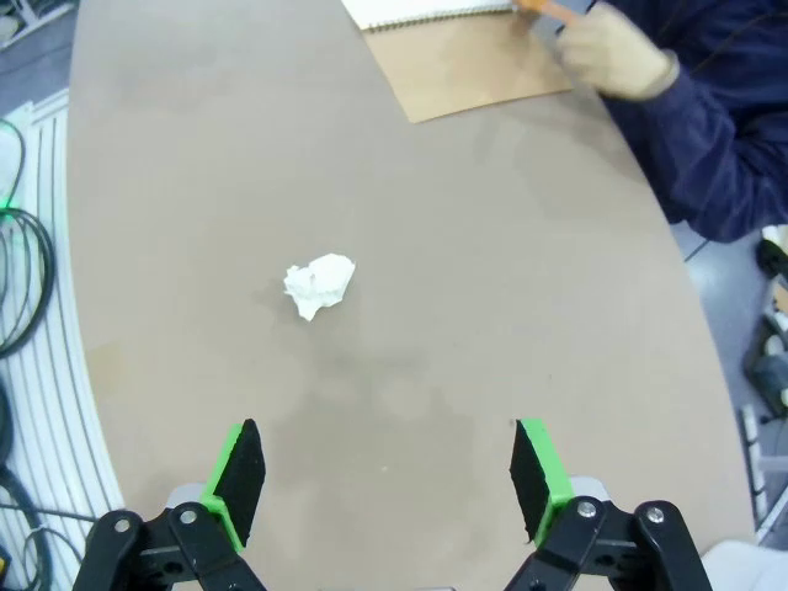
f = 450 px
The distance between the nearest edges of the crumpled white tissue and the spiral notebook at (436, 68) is 0.157 m.
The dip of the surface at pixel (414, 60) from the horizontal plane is 0°.
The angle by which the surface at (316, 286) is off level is 11°.
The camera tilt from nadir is 15°.
